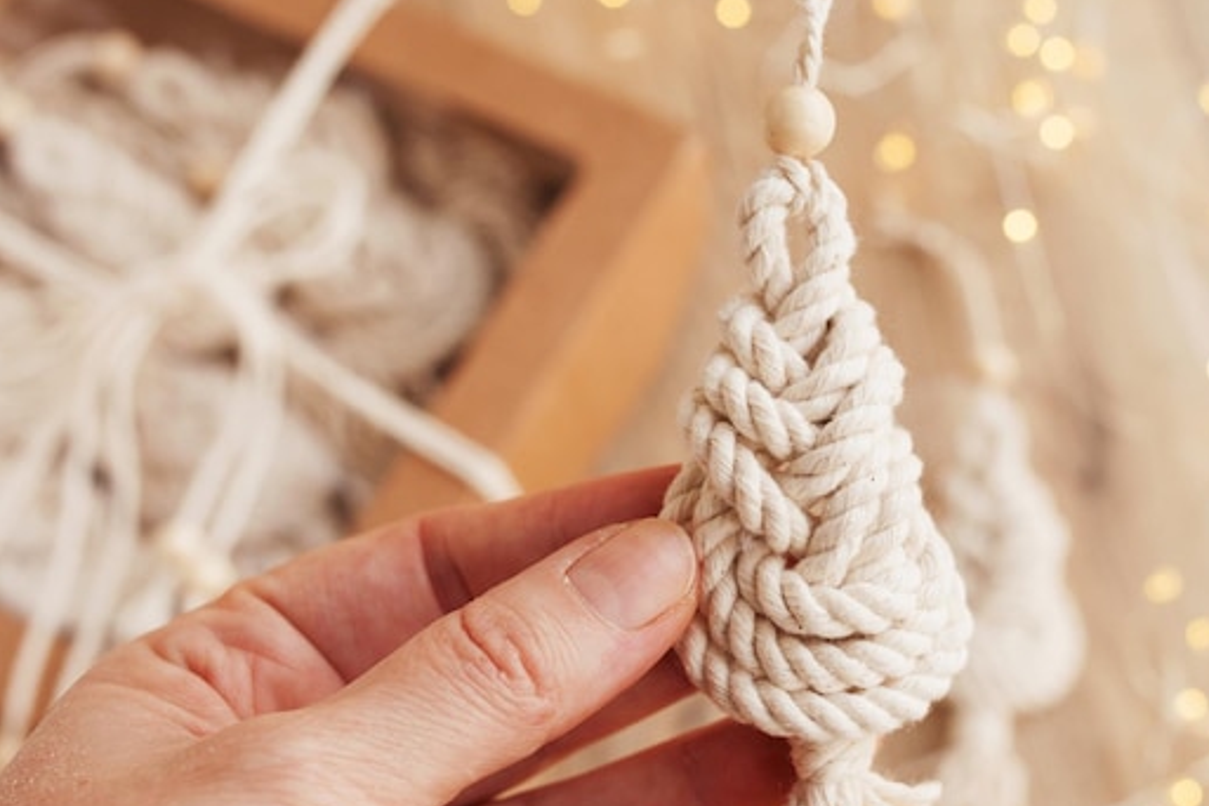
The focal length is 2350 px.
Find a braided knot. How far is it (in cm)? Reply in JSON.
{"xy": [811, 498], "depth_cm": 32.7}
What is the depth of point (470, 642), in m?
0.33
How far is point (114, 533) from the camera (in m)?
0.47
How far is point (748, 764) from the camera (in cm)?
39.8
